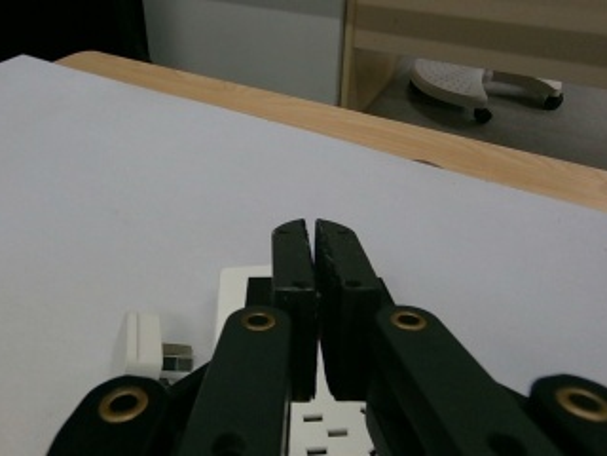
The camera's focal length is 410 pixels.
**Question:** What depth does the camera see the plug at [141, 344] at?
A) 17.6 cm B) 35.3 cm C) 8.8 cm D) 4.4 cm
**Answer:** A

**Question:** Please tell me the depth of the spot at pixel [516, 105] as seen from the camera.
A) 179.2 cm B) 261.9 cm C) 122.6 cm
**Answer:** A

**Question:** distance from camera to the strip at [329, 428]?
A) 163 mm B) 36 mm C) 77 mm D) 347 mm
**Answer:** A

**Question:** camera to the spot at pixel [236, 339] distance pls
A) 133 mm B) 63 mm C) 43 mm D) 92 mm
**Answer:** B

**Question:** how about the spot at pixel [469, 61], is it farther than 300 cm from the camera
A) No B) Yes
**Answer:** A

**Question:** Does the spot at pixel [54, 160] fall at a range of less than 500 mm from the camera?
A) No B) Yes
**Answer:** B

